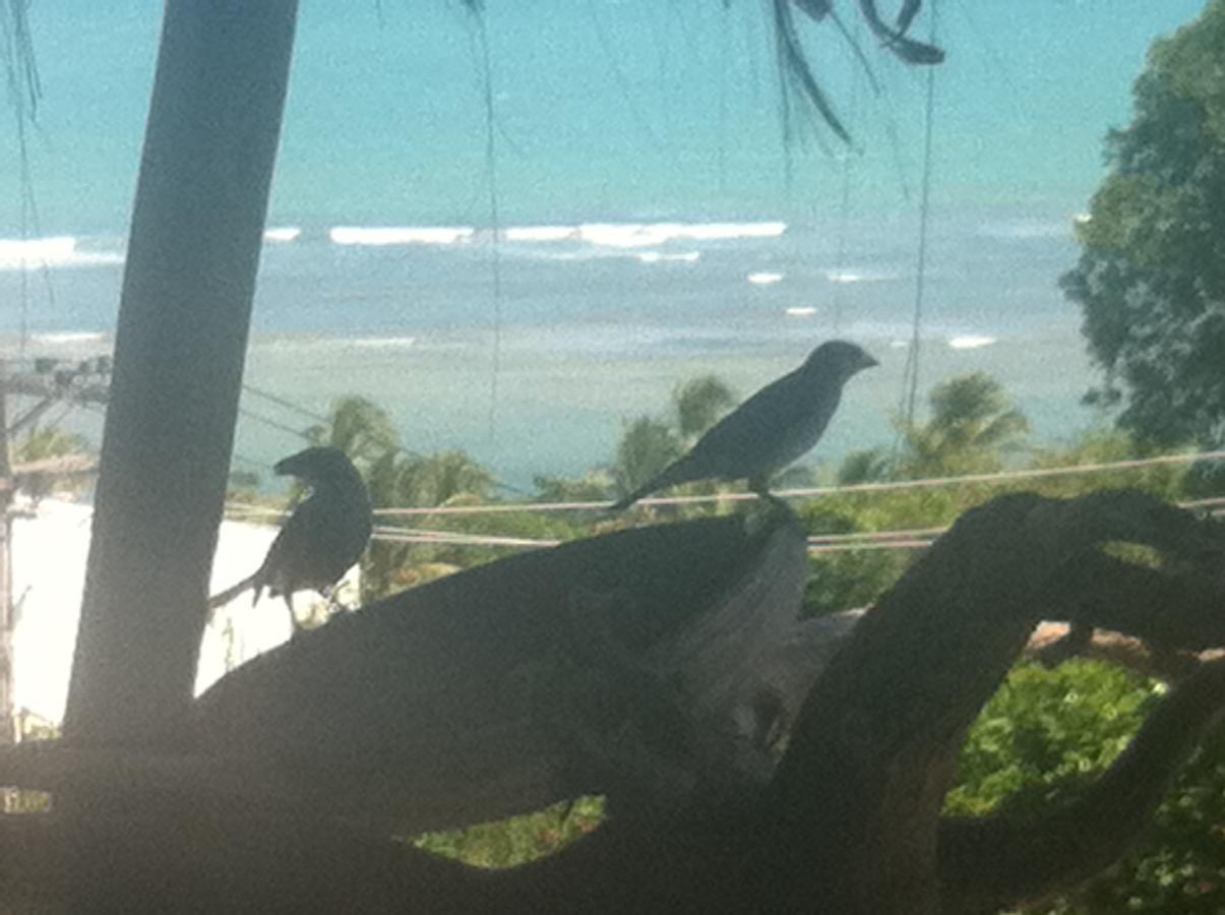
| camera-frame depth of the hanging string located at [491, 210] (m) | 2.23 |
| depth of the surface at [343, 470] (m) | 2.13 |
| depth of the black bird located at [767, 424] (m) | 2.14 |
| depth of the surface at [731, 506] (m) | 2.23 |
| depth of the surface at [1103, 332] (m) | 2.34 |
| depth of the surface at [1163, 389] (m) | 2.36 |
